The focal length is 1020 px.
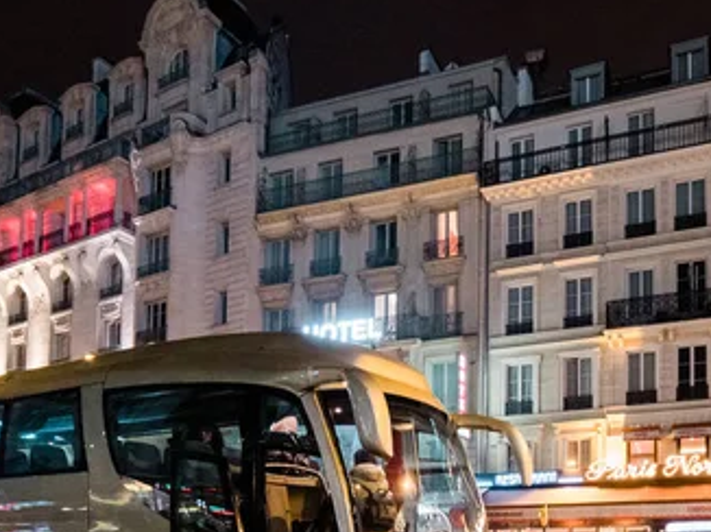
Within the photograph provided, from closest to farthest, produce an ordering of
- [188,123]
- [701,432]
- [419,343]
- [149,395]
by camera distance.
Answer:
[149,395] < [701,432] < [419,343] < [188,123]

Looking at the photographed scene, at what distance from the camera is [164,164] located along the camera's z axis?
4413cm

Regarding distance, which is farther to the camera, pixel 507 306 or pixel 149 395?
pixel 507 306

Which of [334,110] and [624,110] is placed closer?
[624,110]

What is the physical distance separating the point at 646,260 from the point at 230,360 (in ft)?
84.8

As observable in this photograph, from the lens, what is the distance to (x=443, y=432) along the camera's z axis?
33.8 ft

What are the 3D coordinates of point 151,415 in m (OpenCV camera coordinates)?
(-1.91, 1.40, 9.50)

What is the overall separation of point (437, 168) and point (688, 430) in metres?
13.1

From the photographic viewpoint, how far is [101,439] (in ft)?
32.1

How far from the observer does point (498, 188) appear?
118 feet

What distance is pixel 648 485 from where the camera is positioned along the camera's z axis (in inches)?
1194

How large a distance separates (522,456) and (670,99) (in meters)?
25.2

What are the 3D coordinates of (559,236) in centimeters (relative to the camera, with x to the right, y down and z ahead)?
(693, -98, 3483)

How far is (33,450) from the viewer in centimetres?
1051

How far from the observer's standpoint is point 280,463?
8678 mm

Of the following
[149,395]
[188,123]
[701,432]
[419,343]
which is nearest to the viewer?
[149,395]

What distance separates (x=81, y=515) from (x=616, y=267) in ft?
85.9

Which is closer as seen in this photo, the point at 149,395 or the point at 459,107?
the point at 149,395

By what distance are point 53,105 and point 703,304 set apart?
36.1 metres

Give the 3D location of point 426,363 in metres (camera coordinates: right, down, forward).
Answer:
(2.52, 3.45, 36.07)

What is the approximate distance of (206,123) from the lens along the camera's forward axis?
44.2 meters

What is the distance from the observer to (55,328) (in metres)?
47.7

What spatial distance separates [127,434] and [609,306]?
2544cm
